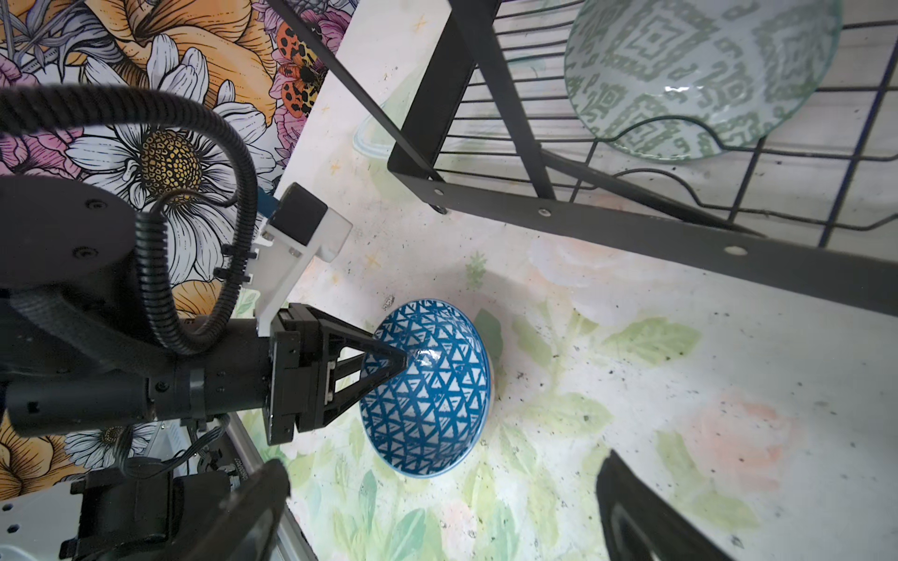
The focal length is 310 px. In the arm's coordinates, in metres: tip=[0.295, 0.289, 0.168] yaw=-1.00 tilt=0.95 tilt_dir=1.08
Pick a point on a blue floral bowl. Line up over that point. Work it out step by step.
Blue floral bowl: at (425, 412)
Going straight down, the gripper lands at: (563, 437)
Offset right in the picture ≈ -0.107 m
Offset up in the picture ≈ 0.015 m
Picture right, in the arm's axes = (cos(yaw), sin(yaw)) = (cos(-1.00), sin(-1.00)) = (0.540, -0.841)
Picture up, in the arm's axes = (-sin(yaw), cos(yaw)) = (0.841, 0.540)
Move = offset right × picture right + offset up × picture up = -0.107 × (0.540, -0.841) + 0.015 × (0.841, 0.540) = (-0.045, 0.098) m
Goal = tip + move = (0.295, 0.289) + (-0.045, 0.098) = (0.250, 0.387) m
Distance to move = √((-0.045)² + 0.098²) = 0.108 m
Lined up to begin with (within 0.02 m)? 0.108 ≥ 0.02, so no
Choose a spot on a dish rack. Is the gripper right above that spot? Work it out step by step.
Dish rack: at (528, 162)
Going straight down, the gripper lands at: (563, 437)
Offset right in the picture ≈ 0.022 m, after correcting for the viewing angle (in raw pixels, the point is left of the landing spot)
Offset up in the picture ≈ 0.134 m
Picture right, in the arm's axes = (cos(yaw), sin(yaw)) = (cos(-1.00), sin(-1.00)) = (0.540, -0.841)
Picture up, in the arm's axes = (-sin(yaw), cos(yaw)) = (0.841, 0.540)
Move = offset right × picture right + offset up × picture up = 0.022 × (0.540, -0.841) + 0.134 × (0.841, 0.540) = (0.125, 0.054) m
Goal = tip + move = (0.295, 0.289) + (0.125, 0.054) = (0.420, 0.343) m
Distance to move = √(0.125² + 0.054²) = 0.136 m
Lined up (within 0.02 m)? 0.136 ≥ 0.02, so no
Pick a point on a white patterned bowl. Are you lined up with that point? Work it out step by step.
White patterned bowl: at (727, 63)
Going straight down, the gripper lands at: (563, 437)
Offset right in the picture ≈ 0.126 m
Offset up in the picture ≈ 0.201 m
Picture right, in the arm's axes = (cos(yaw), sin(yaw)) = (cos(-1.00), sin(-1.00)) = (0.540, -0.841)
Picture up, in the arm's axes = (-sin(yaw), cos(yaw)) = (0.841, 0.540)
Move = offset right × picture right + offset up × picture up = 0.126 × (0.540, -0.841) + 0.201 × (0.841, 0.540) = (0.237, 0.003) m
Goal = tip + move = (0.295, 0.289) + (0.237, 0.003) = (0.532, 0.292) m
Distance to move = √(0.237² + 0.003²) = 0.237 m
Lined up (within 0.02 m)? 0.237 ≥ 0.02, so no
